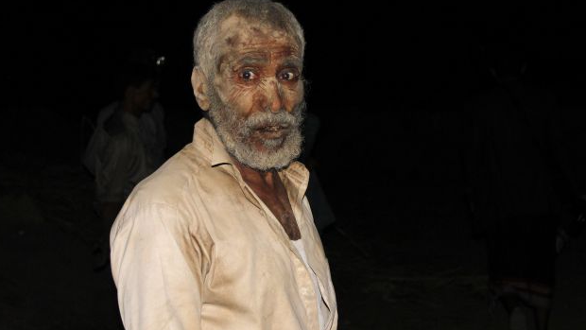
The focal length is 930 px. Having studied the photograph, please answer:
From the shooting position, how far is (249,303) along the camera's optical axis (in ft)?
5.76

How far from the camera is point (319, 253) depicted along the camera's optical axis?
208cm

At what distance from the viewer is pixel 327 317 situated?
6.58ft

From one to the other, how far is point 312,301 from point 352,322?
177 inches

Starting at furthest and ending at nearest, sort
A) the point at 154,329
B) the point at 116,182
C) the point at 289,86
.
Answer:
the point at 116,182 > the point at 289,86 > the point at 154,329

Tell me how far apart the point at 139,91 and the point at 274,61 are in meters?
3.82

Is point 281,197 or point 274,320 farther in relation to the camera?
point 281,197

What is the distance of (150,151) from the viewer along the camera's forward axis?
19.3 feet

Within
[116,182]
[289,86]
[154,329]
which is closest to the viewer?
[154,329]

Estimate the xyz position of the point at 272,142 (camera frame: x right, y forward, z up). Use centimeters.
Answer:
(-4, 197, 5)

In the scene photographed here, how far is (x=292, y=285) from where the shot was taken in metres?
1.85

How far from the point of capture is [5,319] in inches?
243

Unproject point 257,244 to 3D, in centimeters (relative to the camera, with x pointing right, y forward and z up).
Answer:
(-7, 181, -15)

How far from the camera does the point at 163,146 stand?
6154 millimetres

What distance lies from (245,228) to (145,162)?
3942 millimetres

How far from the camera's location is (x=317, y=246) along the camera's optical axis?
209cm

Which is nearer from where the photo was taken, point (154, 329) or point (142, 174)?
point (154, 329)

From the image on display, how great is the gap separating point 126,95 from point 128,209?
3996 mm

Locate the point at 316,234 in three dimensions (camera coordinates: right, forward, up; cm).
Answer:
(5, 215, -16)

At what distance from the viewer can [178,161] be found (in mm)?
1867

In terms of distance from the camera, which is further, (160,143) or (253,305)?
(160,143)

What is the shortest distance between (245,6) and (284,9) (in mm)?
102

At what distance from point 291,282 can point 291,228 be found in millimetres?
246
